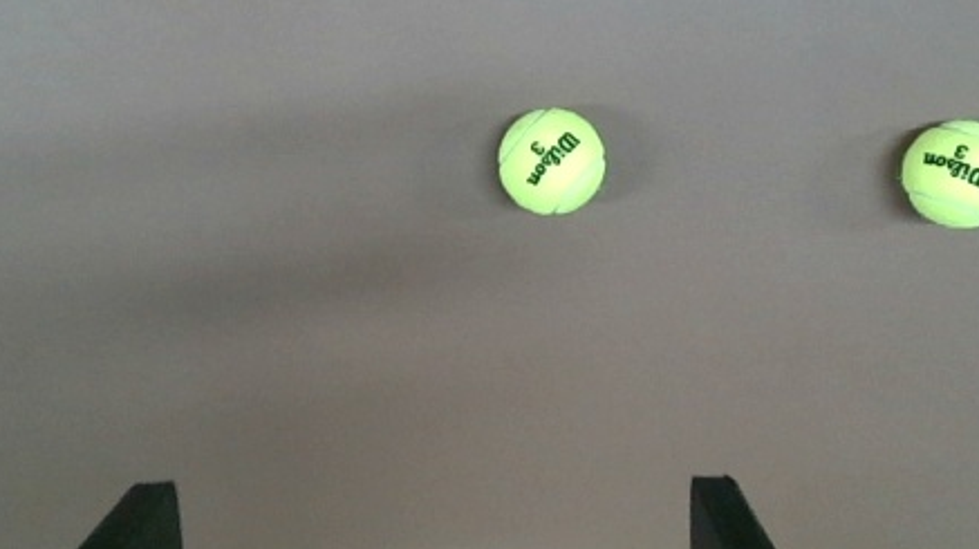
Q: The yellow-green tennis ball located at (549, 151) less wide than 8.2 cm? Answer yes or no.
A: Yes
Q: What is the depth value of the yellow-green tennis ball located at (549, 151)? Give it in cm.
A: Looks like 53 cm.
